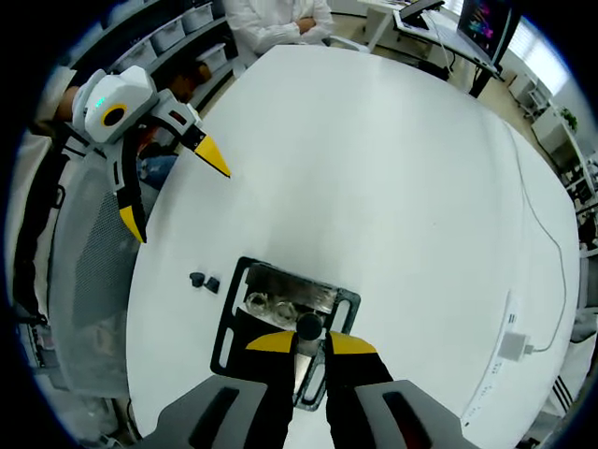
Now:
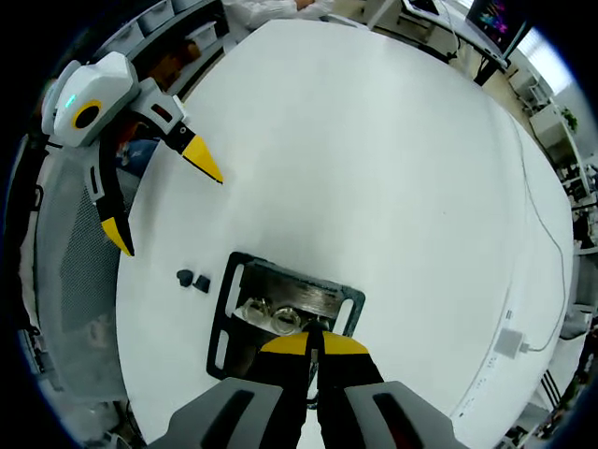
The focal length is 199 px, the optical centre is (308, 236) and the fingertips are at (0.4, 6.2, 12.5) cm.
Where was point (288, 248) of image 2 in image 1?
[290, 253]
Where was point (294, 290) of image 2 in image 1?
[294, 286]
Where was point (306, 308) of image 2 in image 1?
[304, 302]
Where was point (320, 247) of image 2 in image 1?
[320, 252]
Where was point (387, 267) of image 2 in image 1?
[382, 271]
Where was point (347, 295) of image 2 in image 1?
[343, 296]
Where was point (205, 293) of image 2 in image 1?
[215, 293]
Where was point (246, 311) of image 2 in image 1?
[249, 304]
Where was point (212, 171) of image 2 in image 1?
[220, 166]
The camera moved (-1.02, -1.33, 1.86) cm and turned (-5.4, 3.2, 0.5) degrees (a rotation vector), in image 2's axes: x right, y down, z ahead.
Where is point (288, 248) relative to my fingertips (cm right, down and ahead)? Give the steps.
In image 1: (290, 253)
Lens distortion: small
With the camera's turn undone = (290, 253) rotated by (5.4, -3.2, -0.5) degrees = (279, 234)
Shift in y = 234 - 248 = -14 px
Pixels from centre = 234 - 236 = -2 px
Depth = (focal length · move down - pixels from centre · move ahead) / shift = (199 · (-1.33) - (-2) · 1.86) / (-14) = (-264.67 - (-3.72)) / (-14) = -260.95 / (-14) = 18.6 cm
Right of the camera = (x - centre x) · depth / focal length = (288 - 308) · 18.6 / 199 = -1.9 cm
Down from the camera = (y - centre y) · depth / focal length = (248 - 236) · 18.6 / 199 = 1.1 cm
Offset = (right, down, depth) - fingertips = (-1.9, 1.1, 18.6) - (0.4, 6.2, 12.5) = (-2.3, -5.1, 6.1) cm
If I closed now, would that point be between the fingertips? no
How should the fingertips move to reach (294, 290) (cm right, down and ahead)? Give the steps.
In image 1: (294, 286)
Lens distortion: small
With the camera's turn undone = (294, 286) rotated by (5.4, -3.2, -0.5) degrees = (283, 267)
Shift in y = 267 - 290 = -23 px
Pixels from centre = 267 - 236 = 31 px
Depth = (focal length · move down - pixels from centre · move ahead) / shift = (199 · (-1.33) - 31 · 1.86) / (-23) = (-264.67 - 57.66) / (-23) = -322.33 / (-23) = 14.0 cm
Right of the camera = (x - centre x) · depth / focal length = (294 - 308) · 14.0 / 199 = -1.0 cm
Down from the camera = (y - centre y) · depth / focal length = (290 - 236) · 14.0 / 199 = 3.8 cm
Offset = (right, down, depth) - fingertips = (-1.0, 3.8, 14.0) - (0.4, 6.2, 12.5) = (-1.4, -2.4, 1.5) cm
If I closed now, would that point be between the fingertips? no
